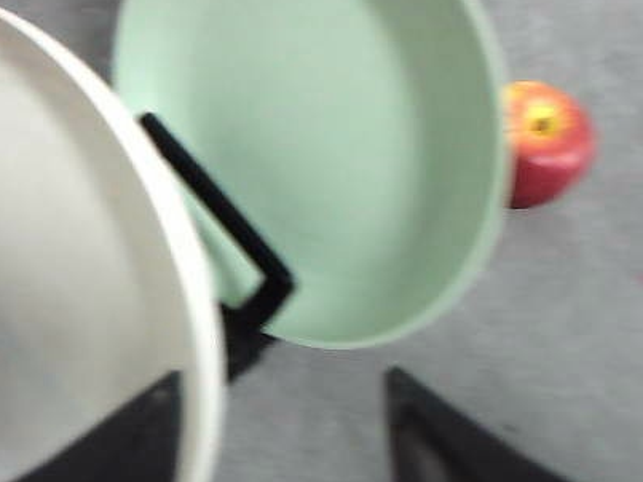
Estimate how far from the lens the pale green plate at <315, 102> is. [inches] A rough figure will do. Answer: 13 in or so.
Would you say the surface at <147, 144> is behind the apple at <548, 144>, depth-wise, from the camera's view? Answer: no
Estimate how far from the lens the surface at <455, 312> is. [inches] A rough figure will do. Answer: Roughly 17 in from the viewpoint.
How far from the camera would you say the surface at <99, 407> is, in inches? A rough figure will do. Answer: Looks like 9 in.
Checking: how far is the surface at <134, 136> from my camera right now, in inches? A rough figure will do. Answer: It's 8 in away.
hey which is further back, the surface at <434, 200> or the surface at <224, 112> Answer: I think the surface at <224, 112>.
